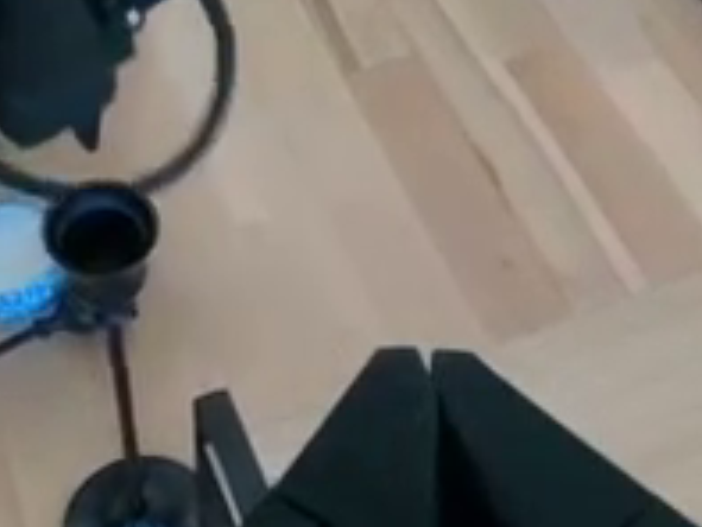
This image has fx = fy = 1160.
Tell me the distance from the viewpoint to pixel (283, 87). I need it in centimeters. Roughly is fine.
66 cm
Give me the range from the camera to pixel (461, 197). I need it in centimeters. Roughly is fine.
63 cm
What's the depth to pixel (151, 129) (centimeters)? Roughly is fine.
64 cm
